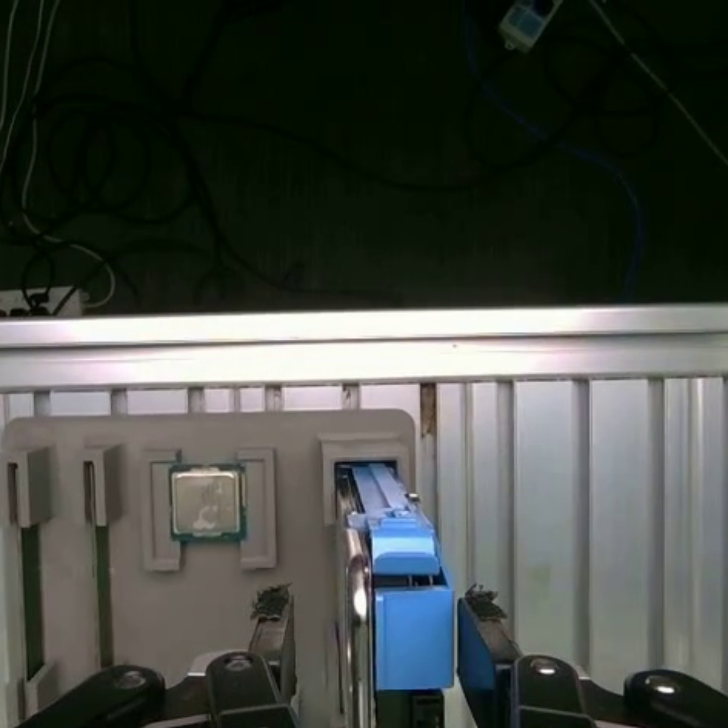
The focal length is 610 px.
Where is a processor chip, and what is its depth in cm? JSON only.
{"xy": [208, 502], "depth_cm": 29.4}
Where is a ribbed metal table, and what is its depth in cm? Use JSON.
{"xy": [607, 464], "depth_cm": 31.7}
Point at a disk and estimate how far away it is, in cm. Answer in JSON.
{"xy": [402, 591], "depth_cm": 15.6}
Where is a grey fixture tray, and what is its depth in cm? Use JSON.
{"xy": [300, 447], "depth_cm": 30.5}
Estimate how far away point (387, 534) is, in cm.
16.1
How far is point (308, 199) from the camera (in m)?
1.145
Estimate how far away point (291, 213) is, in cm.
114.5
